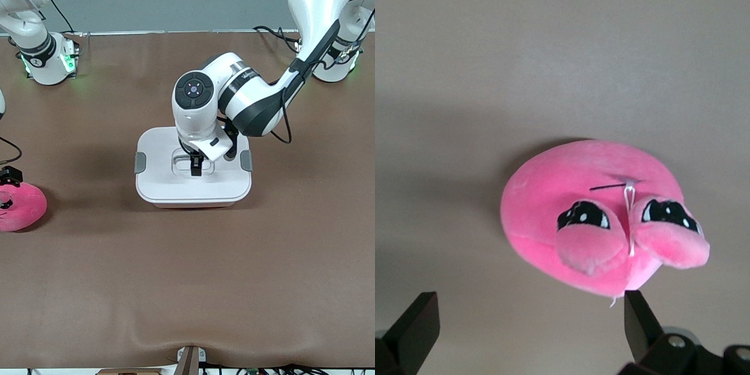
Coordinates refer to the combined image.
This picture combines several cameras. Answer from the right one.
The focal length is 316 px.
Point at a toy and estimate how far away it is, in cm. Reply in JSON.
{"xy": [559, 204], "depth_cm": 26.1}
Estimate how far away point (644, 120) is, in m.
0.37
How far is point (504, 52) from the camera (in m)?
0.34
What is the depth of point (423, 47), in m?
0.33
